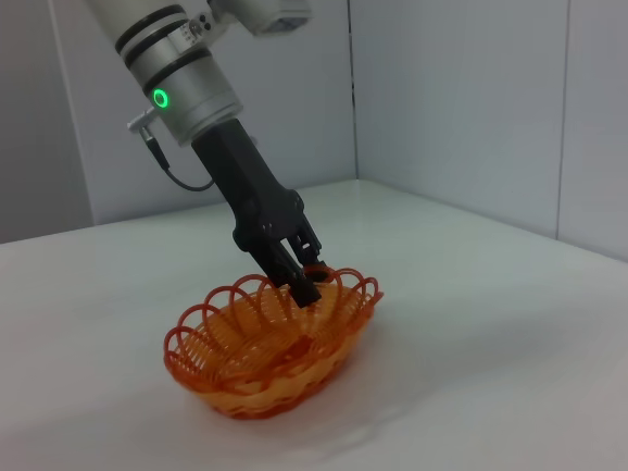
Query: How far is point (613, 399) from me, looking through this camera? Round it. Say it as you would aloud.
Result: sixteen inches
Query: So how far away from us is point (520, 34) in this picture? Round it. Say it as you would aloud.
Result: twenty-seven inches
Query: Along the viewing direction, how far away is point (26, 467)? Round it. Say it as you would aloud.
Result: fifteen inches
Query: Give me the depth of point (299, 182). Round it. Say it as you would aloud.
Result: thirty-nine inches
